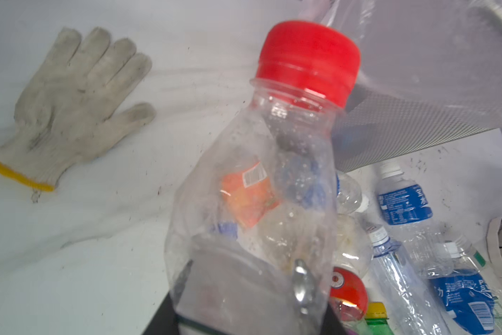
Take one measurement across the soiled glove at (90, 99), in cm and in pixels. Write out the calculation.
Actual size: about 22.4 cm
Edge pixels: (34, 190), (129, 39)
Apparent size = sqrt((129 - 34)^2 + (190 - 39)^2) = 178 px
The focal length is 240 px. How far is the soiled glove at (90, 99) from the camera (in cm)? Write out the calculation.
Distance = focal length * actual size / apparent size = 240 * 22.4 / 178 = 30.2 cm
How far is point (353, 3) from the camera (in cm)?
18.0
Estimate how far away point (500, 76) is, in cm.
15.3
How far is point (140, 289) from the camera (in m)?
0.26
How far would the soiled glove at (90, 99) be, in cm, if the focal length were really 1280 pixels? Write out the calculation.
Distance = focal length * actual size / apparent size = 1280 * 22.4 / 178 = 161.1 cm
